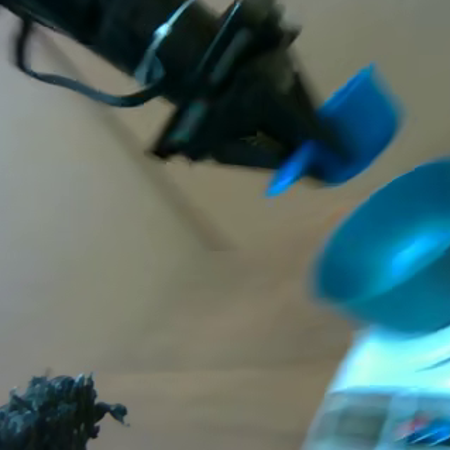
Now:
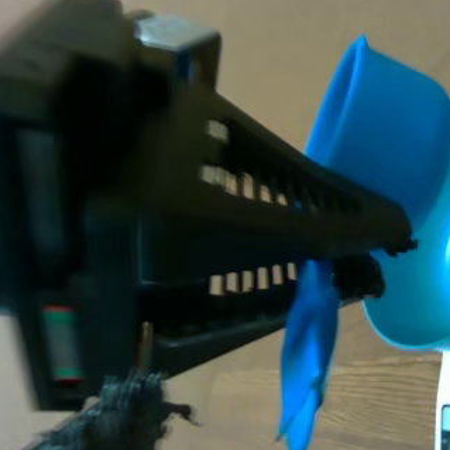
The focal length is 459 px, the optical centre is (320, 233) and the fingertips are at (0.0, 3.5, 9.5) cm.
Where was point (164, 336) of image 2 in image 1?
[224, 138]
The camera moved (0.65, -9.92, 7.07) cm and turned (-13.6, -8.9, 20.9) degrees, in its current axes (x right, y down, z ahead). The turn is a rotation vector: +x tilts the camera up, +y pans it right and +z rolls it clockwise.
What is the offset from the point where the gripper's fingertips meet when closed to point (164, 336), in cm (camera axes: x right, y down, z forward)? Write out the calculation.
Match in image 1: (224, 138)
Lens distortion: small
Corrected for the turn = (224, 138) rotated by (13.6, 8.9, -20.9) degrees = (242, 54)
Shift in y = 54 − 336 = -282 px
Pixels from centre = 54 − 233 = -179 px
Depth = (focal length × move down − pixels from centre × move ahead) ÷ shift = (459 × (-9.92) − (-179) × 7.07) ÷ (-282) = (-4553.28 − (-1265.53)) ÷ (-282) = -3287.75 ÷ (-282) = 11.7 cm
Right of the camera = (x − centre x) × depth ÷ focal length = (164 − 320) × 11.7 ÷ 459 = -4.0 cm
Down from the camera = (y − centre y) × depth ÷ focal length = (336 − 233) × 11.7 ÷ 459 = 2.6 cm
From the fingertips = (right, down, depth) − fingertips = (-4.0, 2.6, 11.7) − (0.0, 3.5, 9.5) = (-4.0, -0.9, 2.2) cm
Between the fingers? no
